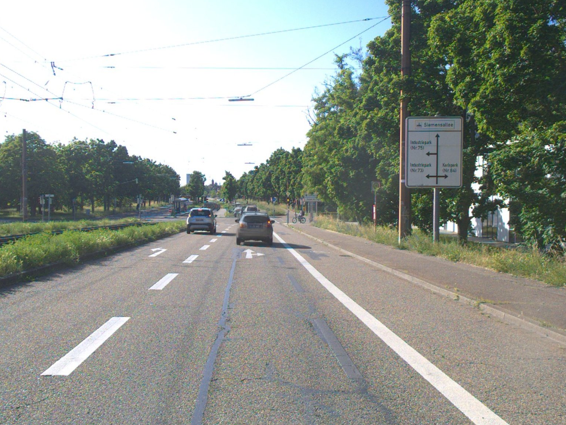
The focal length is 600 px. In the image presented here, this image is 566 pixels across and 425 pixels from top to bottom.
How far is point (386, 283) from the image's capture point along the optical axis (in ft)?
42.9

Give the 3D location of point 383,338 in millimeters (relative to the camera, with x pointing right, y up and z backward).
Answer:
(1217, -1454, -7279)

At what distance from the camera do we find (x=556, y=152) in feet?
57.7

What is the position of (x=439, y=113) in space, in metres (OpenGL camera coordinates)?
(7.14, 4.33, -27.38)

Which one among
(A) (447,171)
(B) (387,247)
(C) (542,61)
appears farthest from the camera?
(B) (387,247)

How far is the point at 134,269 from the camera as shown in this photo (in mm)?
14757

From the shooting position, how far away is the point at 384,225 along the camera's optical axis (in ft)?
103

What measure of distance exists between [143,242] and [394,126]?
12.3 m

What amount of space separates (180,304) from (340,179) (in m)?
31.0

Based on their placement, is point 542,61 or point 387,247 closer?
point 542,61

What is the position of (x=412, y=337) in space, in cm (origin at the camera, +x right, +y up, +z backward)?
(158, -145, -730)

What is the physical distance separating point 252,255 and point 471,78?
28.7 ft

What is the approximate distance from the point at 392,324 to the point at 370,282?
16.1 ft

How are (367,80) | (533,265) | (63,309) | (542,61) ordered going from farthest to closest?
1. (367,80)
2. (542,61)
3. (533,265)
4. (63,309)

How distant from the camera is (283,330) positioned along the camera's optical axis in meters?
7.48

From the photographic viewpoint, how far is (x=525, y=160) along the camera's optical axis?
1918 centimetres

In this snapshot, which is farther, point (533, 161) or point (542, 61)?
point (533, 161)

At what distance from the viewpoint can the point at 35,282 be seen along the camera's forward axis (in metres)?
12.0

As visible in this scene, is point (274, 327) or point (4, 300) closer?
point (274, 327)

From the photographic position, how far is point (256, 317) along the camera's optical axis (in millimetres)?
8384

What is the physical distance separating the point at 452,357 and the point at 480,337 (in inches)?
44.2

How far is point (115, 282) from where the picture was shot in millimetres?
12081

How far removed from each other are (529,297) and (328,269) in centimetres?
613
